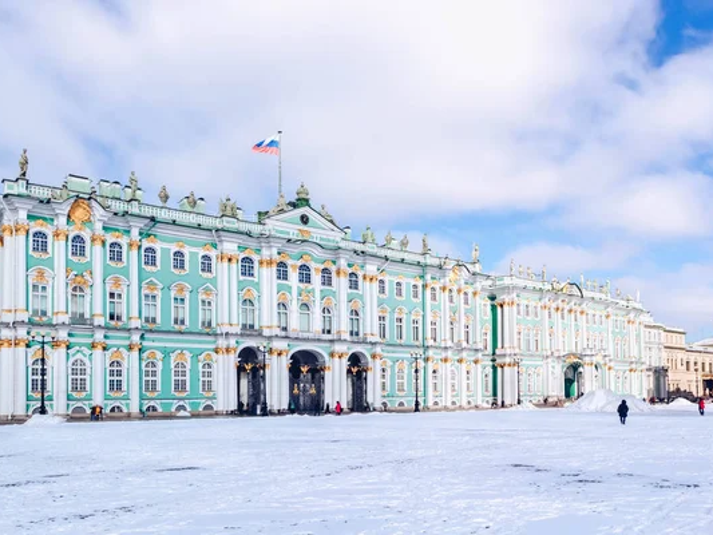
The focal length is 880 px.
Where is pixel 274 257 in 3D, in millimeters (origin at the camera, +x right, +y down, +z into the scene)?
(-6752, -829, 72885)

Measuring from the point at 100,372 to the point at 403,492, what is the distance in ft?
151

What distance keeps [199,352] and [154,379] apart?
445 centimetres

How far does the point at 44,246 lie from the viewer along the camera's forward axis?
196 ft

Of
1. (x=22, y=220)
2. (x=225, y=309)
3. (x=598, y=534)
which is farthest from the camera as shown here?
(x=225, y=309)

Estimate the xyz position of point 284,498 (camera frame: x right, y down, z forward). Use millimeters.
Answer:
(-1565, 4996, 19083)

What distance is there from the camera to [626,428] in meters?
46.5

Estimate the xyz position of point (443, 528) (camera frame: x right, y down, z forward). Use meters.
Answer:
(1.49, 4.49, 15.19)

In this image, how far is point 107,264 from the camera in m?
63.2

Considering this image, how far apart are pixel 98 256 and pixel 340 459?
129 feet

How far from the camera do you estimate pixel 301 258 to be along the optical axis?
7555 cm

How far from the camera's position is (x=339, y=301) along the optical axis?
78485mm

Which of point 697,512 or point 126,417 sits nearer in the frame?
point 697,512

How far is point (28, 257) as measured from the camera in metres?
58.7

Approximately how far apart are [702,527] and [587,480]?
22.0ft

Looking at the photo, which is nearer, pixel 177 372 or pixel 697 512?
pixel 697 512

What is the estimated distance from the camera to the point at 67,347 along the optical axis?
59948 mm

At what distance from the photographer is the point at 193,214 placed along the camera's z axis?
68.9 m

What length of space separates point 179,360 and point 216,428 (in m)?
21.6

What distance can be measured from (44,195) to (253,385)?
2344 centimetres

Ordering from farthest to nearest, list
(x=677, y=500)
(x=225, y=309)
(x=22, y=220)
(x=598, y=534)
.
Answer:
(x=225, y=309)
(x=22, y=220)
(x=677, y=500)
(x=598, y=534)

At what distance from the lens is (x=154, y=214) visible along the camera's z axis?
6628 centimetres

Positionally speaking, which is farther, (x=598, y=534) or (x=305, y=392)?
(x=305, y=392)
